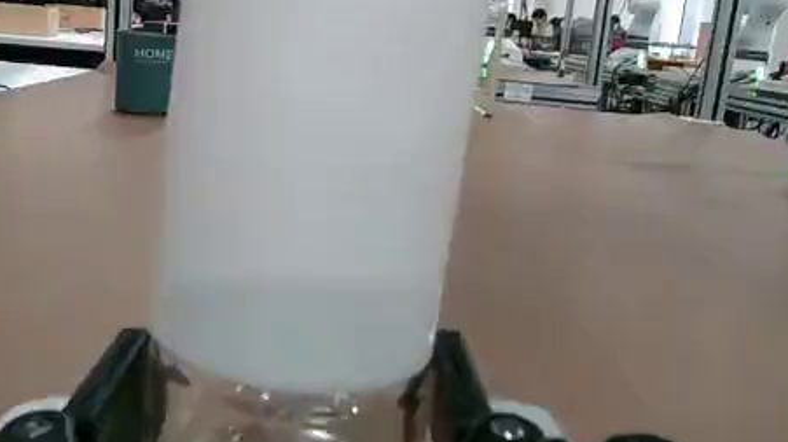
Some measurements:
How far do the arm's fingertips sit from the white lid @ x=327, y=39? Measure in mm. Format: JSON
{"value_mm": 81}
